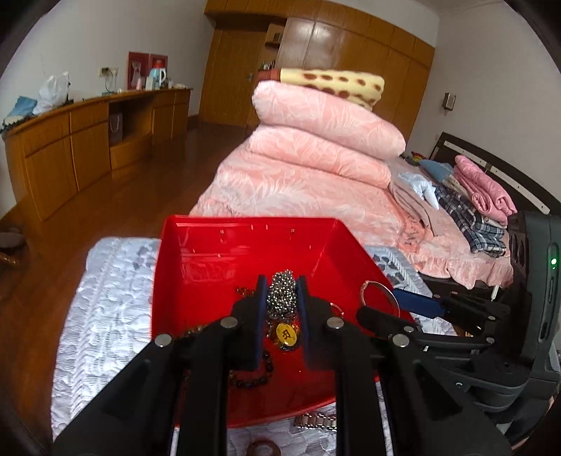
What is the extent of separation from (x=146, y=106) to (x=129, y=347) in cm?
218.0

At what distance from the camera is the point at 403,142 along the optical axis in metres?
0.765

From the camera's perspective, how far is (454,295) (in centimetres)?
14.9

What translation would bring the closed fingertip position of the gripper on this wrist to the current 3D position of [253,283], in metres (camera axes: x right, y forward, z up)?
(-0.038, 0.146, -0.034)

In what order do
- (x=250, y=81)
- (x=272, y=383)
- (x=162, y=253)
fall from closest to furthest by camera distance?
(x=272, y=383) → (x=162, y=253) → (x=250, y=81)

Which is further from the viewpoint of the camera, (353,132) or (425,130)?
(425,130)

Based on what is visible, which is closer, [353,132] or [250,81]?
[353,132]

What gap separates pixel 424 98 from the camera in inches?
94.46

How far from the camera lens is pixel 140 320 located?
0.188 m

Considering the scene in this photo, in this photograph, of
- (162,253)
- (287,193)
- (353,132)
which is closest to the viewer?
(162,253)

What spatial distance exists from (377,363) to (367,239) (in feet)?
2.372

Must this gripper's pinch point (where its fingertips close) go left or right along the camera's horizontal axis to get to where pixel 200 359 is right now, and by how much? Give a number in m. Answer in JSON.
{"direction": "left", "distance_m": 0.025}

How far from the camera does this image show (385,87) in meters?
2.492

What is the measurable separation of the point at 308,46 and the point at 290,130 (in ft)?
8.991

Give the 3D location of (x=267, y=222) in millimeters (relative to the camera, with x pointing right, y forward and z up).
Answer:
(-20, 295, 11)

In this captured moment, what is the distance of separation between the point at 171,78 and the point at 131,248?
3.118 meters

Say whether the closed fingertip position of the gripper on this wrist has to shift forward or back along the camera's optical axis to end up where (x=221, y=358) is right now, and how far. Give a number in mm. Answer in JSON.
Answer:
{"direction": "back", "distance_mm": 74}

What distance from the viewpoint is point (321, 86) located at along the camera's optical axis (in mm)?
713

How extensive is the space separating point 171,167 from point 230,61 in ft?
8.871

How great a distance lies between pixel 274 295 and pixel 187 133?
304.6cm

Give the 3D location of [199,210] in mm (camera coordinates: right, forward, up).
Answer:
(-291, 721, 69)

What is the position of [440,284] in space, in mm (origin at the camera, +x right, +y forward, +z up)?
(743, 790, -252)

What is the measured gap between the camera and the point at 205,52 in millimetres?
2636

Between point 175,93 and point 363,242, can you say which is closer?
point 363,242

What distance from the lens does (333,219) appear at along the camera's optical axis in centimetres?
32.4

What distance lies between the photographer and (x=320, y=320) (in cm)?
8.1

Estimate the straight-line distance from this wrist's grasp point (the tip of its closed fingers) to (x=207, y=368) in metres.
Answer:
0.082
